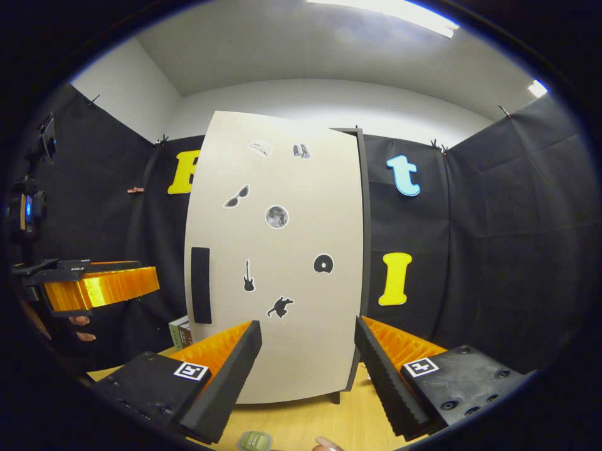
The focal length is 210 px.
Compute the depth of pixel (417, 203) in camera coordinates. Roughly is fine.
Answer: 0.96 m.
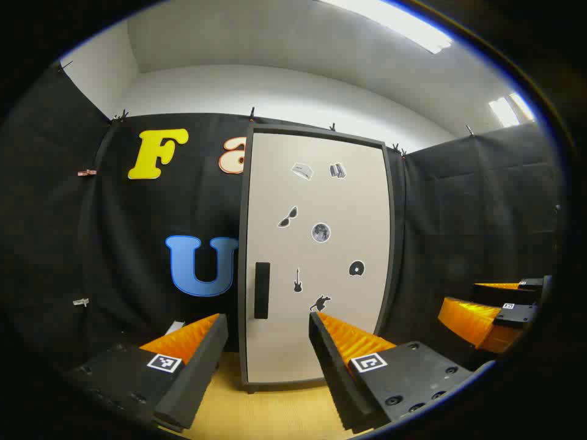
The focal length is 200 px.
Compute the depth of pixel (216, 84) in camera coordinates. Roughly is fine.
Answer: 0.93 m.
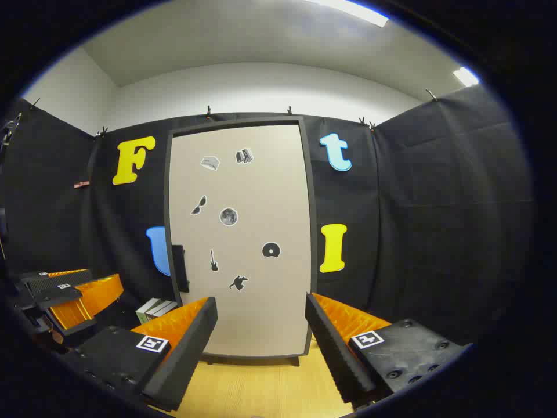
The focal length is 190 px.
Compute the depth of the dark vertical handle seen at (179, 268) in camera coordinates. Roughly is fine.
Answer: 0.40 m.
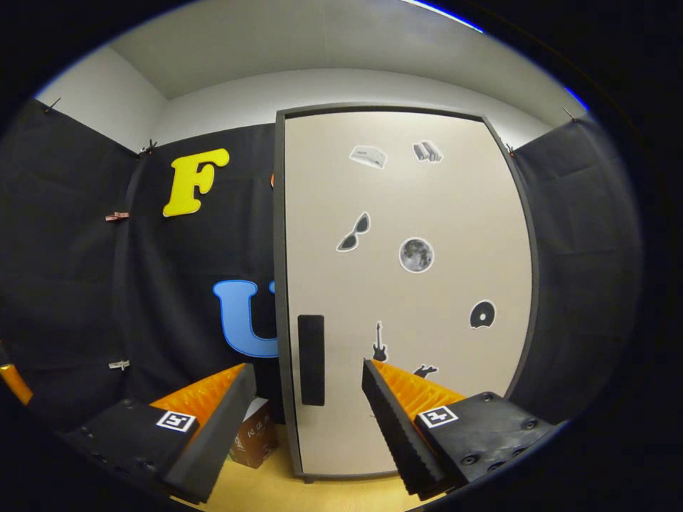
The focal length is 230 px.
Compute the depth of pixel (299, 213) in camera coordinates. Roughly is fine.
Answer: 0.28 m.
